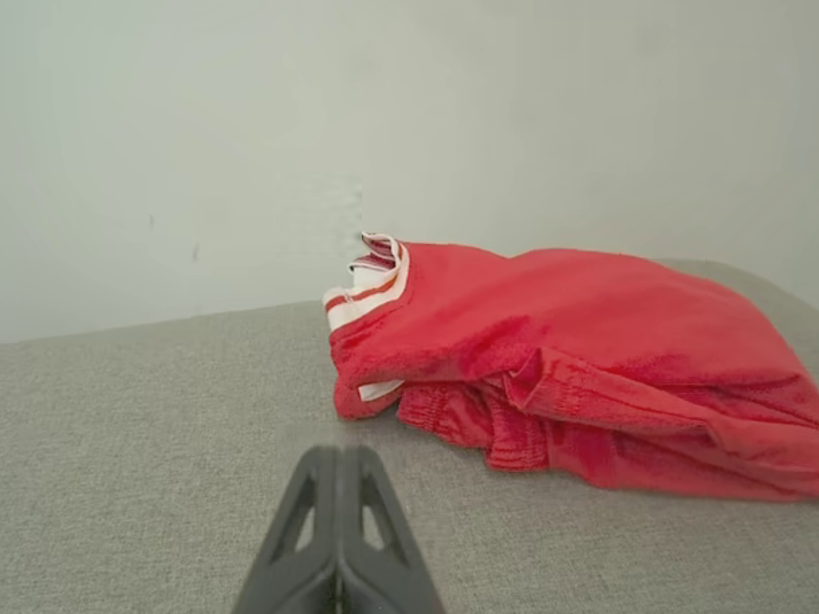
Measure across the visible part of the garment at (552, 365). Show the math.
True size ≈ 19.8 cm
Edges: (330, 347), (818, 388)
Apparent size = √((818 − 330)² + (388 − 347)²) = 490 px
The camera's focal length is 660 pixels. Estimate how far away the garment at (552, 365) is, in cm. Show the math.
Depth = focal length × true size / apparent size = 660 × 19.8 / 490 = 26.7 cm
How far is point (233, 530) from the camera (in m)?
0.262
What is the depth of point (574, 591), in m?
0.229
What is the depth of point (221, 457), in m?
0.298
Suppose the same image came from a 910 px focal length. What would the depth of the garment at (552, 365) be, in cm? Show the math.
Depth = focal length × true size / apparent size = 910 × 19.8 / 490 = 36.8 cm
